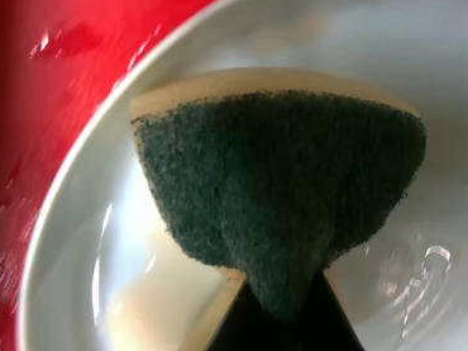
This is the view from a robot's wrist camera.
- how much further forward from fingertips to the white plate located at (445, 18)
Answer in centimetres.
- 4 centimetres
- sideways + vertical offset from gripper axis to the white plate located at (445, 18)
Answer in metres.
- right by 0.04 metres / up by 0.05 metres
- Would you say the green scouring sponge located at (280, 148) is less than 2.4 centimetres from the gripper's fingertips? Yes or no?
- no
